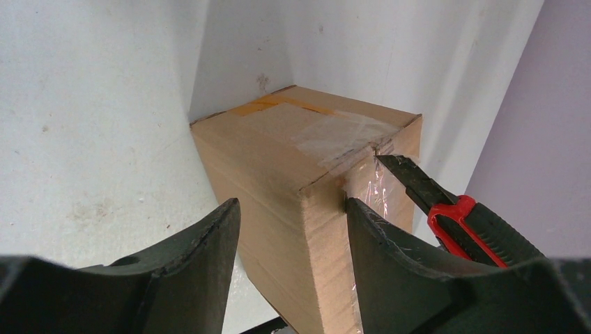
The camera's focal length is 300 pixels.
Q1. Relative to the fingertips, is the box @ <288, 147> or the red-and-black utility knife @ <474, 234> nearer? Answer in a sentence.
A1. Of the box @ <288, 147> and the red-and-black utility knife @ <474, 234>, the one closer to the gripper's fingertips is the box.

